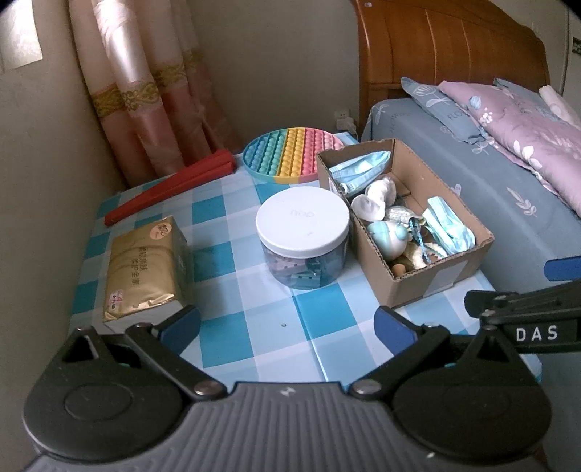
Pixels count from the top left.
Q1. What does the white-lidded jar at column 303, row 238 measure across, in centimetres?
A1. Roughly 8.7 centimetres.

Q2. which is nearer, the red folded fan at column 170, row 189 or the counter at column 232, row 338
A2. The counter.

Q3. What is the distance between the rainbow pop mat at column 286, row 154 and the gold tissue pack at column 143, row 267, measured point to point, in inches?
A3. Roughly 12.9 inches.

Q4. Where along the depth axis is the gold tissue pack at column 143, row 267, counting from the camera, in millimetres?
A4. Roughly 264 millimetres.

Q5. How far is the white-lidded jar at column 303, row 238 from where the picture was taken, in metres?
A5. Roughly 0.257 metres.

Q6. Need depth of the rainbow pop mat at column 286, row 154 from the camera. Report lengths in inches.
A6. Roughly 19.0 inches.

